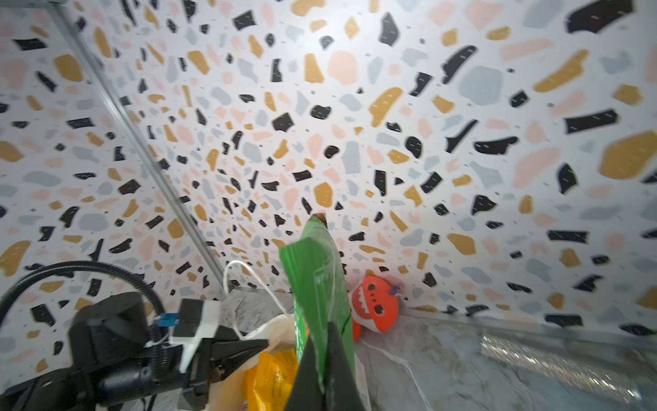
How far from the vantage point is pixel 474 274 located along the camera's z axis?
1.666 ft

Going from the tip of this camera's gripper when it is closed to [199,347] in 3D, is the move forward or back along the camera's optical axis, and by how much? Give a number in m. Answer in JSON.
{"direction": "forward", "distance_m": 0.217}

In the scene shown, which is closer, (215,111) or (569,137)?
(569,137)

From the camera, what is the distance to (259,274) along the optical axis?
33.83 inches

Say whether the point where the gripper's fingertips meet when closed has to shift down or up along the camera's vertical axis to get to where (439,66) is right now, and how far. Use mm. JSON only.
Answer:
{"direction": "up", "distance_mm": 257}

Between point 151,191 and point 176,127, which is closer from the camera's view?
point 176,127

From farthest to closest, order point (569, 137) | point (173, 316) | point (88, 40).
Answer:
point (88, 40) → point (569, 137) → point (173, 316)

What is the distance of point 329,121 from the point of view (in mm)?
483

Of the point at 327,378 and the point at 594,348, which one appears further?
the point at 594,348

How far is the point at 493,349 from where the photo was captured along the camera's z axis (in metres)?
0.44

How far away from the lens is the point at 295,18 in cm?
42.3

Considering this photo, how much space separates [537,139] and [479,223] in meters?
0.16

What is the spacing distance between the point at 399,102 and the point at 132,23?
0.67m

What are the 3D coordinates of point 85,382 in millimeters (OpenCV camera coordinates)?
(-282, 197, 271)

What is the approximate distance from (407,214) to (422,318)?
26.0 centimetres

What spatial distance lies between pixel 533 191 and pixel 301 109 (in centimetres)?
45.4

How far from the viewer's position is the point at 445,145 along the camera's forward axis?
41.5 cm

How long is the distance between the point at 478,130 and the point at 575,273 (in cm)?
31.4

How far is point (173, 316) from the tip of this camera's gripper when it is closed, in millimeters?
255

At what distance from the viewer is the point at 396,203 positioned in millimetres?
508

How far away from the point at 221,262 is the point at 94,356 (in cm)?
67.5

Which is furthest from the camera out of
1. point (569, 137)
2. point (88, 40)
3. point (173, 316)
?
point (88, 40)

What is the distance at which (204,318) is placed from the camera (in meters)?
0.27

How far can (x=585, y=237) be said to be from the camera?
0.39 meters

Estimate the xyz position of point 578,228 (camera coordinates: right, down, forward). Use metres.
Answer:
(0.433, 0.039, 0.389)

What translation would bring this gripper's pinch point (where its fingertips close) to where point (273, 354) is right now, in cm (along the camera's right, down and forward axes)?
(-7.9, 17.6, 27.6)

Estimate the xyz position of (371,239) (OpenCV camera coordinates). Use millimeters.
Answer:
(122, 84, 581)
